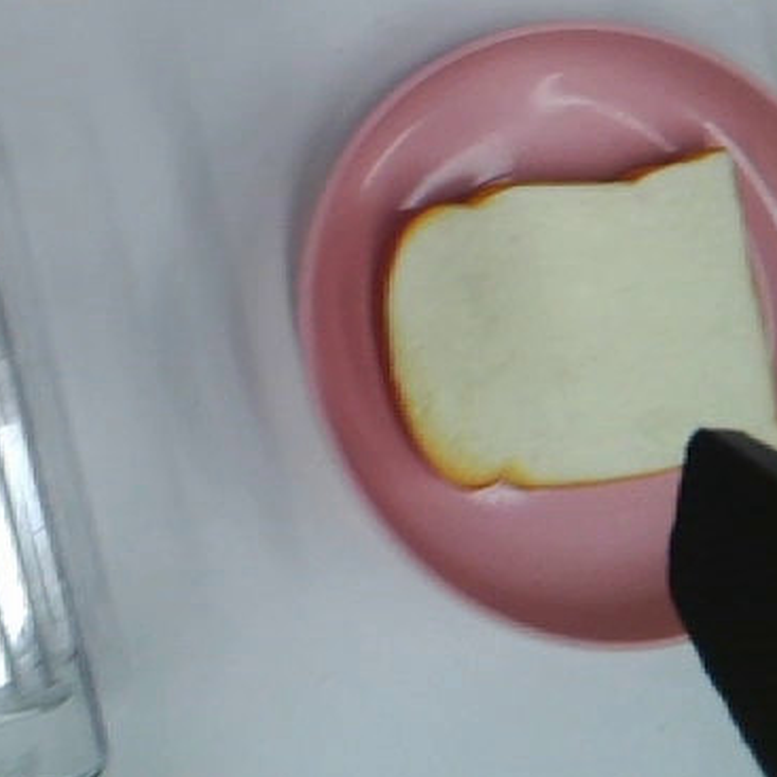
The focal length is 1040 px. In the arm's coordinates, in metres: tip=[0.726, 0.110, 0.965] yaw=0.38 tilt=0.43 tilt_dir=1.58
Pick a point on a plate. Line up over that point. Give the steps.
Plate: pixel (557, 102)
Going straight down, the gripper lands at: (123, 350)
Error right in the image: about 0.151 m
Error up in the image: about 0.089 m
Image right, in the arm's axes = (cos(yaw), sin(yaw)) = (cos(0.38), sin(0.38)) = (0.929, 0.371)
Image up, in the arm's axes = (-sin(yaw), cos(yaw)) = (-0.371, 0.929)
Move = error right * image right + error up * image up = 0.151 * (0.929, 0.371) + 0.089 * (-0.371, 0.929) = (0.107, 0.139) m
New position = tip + move = (0.726, 0.110) + (0.107, 0.139) = (0.833, 0.249) m
Distance to move = sqrt(0.107^2 + 0.139^2) = 0.175 m
Lined up before moving (within 0.02 m)? 0.175 >= 0.02, so no
